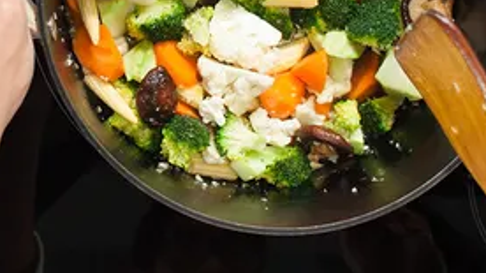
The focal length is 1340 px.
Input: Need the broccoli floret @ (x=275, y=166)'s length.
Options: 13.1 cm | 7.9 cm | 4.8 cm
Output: 4.8 cm
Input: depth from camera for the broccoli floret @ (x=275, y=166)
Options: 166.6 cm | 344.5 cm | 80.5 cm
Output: 80.5 cm
